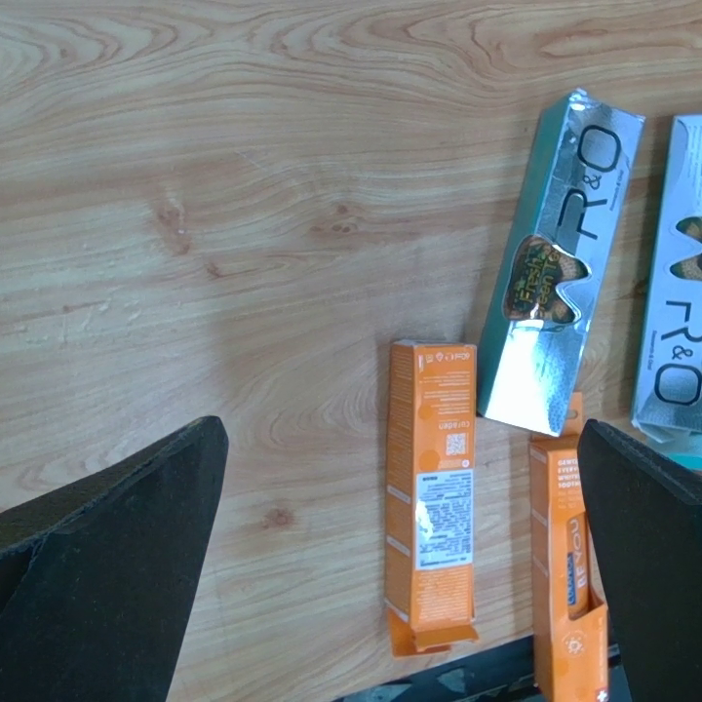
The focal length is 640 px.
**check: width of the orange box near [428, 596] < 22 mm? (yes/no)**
No

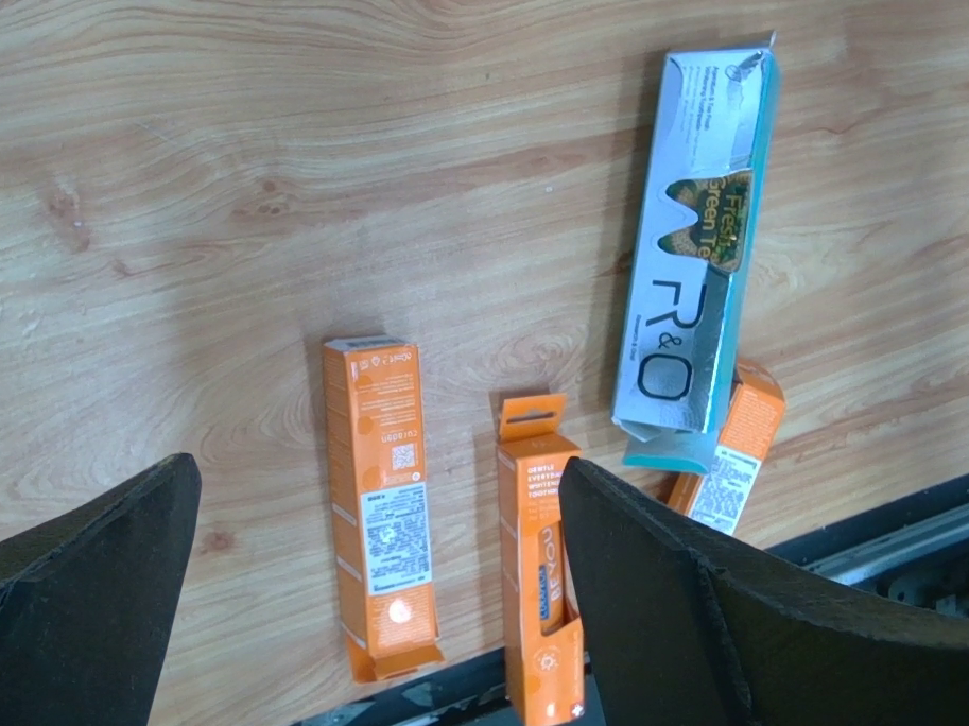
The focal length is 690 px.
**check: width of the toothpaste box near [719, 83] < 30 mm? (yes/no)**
No

